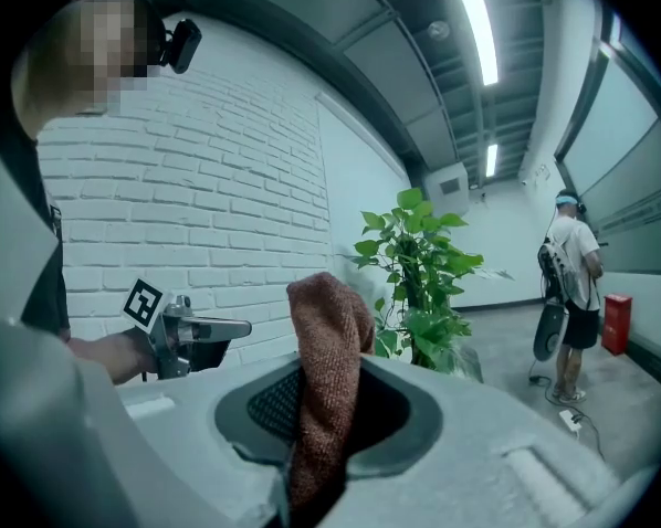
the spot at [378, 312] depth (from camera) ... 1.1 m
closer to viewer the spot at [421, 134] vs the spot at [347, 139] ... The spot at [347, 139]
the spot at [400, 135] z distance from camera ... 2.1 m
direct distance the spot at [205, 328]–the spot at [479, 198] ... 5.1 m
